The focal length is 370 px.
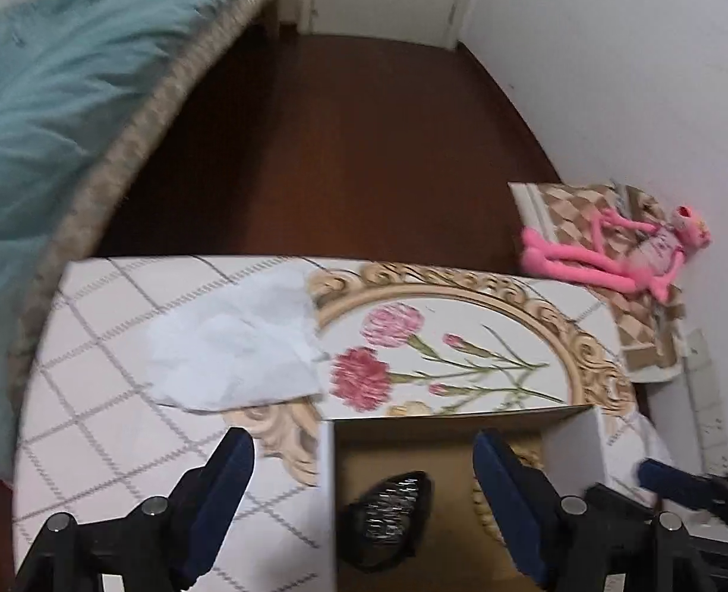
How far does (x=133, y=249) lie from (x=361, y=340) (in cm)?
81.7

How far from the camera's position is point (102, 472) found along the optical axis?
191 mm

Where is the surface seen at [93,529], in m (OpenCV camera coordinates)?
(-0.066, 0.054, 0.056)

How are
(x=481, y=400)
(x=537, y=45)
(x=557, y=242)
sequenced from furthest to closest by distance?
(x=537, y=45) > (x=557, y=242) > (x=481, y=400)

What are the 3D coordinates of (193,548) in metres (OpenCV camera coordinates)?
(-0.039, 0.056, 0.061)

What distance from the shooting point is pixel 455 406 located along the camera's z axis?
259 millimetres

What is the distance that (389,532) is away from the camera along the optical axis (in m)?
0.194

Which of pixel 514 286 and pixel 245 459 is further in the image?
pixel 514 286

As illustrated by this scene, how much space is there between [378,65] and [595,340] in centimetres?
171.6

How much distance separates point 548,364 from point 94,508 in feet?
1.274

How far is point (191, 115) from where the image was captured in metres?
1.145

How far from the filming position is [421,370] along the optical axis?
0.888 feet

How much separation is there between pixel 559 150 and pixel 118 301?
4.389ft

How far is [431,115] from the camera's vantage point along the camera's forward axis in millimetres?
1319

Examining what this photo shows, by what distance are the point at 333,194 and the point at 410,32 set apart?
5.067 feet

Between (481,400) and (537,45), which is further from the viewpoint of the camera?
(537,45)

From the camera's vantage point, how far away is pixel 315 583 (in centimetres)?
18.0

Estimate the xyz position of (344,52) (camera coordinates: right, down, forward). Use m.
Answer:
(-0.097, -1.285, 1.600)

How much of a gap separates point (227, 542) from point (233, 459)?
15.5cm

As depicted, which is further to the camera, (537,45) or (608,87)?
(537,45)

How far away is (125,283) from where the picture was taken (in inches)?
10.72

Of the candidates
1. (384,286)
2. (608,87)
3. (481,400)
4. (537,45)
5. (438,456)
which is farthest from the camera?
(537,45)

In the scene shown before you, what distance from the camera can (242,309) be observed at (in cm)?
26.4
